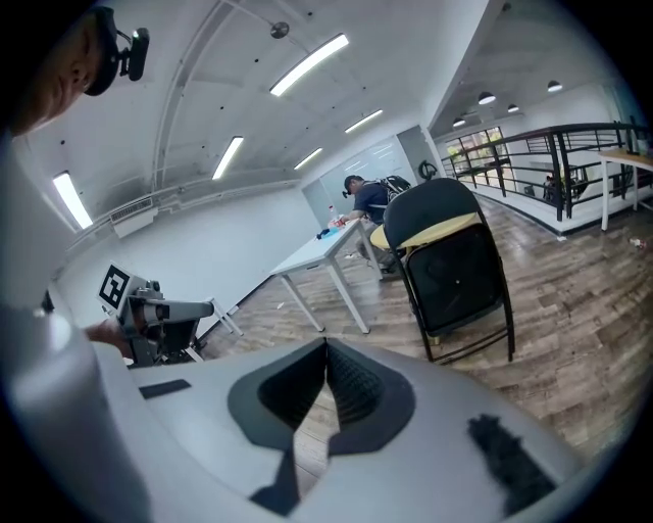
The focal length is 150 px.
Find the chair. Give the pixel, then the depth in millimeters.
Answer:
(456,269), 534 millimeters

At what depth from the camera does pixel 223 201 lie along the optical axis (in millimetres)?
3700

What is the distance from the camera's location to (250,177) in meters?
4.185

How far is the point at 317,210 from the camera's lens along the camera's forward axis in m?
6.280

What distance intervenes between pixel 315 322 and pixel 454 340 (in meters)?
1.124

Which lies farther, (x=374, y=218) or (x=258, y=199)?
(x=258, y=199)

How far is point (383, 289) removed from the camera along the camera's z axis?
5.123ft

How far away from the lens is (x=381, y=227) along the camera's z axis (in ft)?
3.211

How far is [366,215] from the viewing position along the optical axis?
5.319ft

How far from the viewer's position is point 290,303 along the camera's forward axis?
2.341 meters

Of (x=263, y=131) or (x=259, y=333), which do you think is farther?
(x=263, y=131)

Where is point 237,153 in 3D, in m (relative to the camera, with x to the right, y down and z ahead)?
(-2.553, -3.014, 3.301)

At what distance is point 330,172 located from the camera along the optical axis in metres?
5.391

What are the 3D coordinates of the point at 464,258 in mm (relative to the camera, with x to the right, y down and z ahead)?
(561, -18, 518)

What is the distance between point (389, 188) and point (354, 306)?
1160mm

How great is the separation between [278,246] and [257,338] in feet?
11.297

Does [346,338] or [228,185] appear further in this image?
[228,185]

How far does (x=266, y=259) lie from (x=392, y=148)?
5423 millimetres
